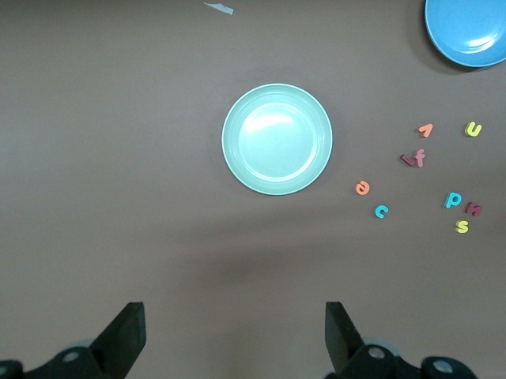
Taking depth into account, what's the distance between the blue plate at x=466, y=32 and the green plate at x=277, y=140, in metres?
Around 0.391 metres.
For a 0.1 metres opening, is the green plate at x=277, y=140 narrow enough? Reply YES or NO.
NO
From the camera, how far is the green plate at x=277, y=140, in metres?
Roughly 0.564 metres.
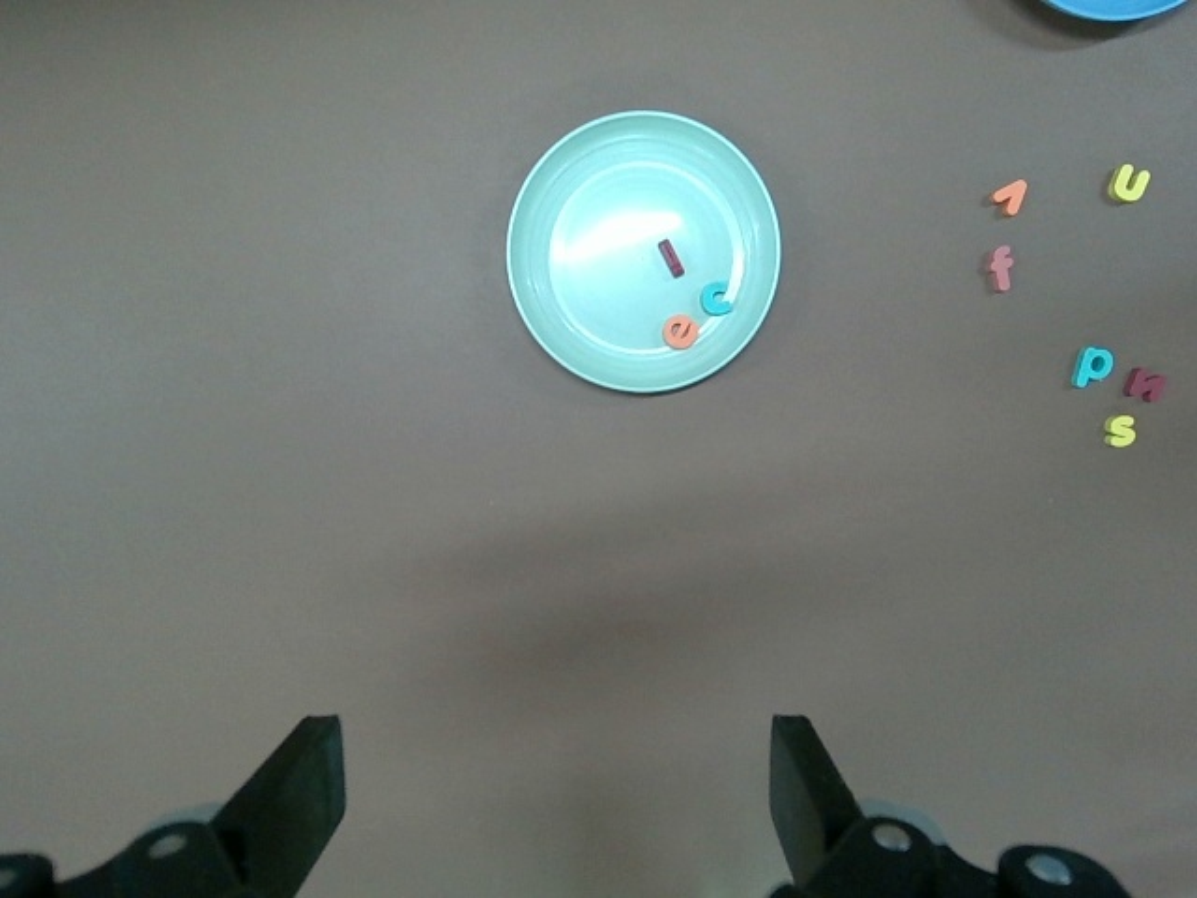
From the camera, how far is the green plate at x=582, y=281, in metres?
Roughly 0.538 metres.
